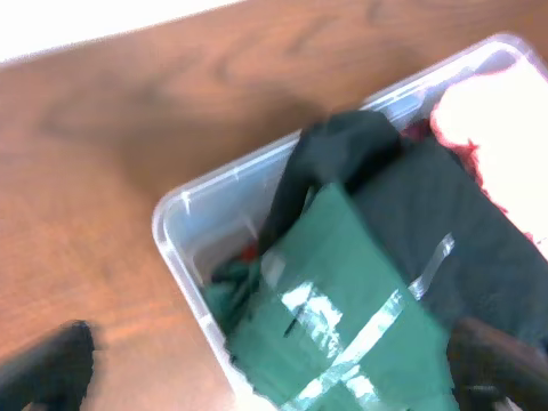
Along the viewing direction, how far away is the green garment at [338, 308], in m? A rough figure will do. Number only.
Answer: 0.25
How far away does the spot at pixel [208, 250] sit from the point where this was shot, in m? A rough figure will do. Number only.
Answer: 0.39
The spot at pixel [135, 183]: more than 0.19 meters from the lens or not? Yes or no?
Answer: Yes
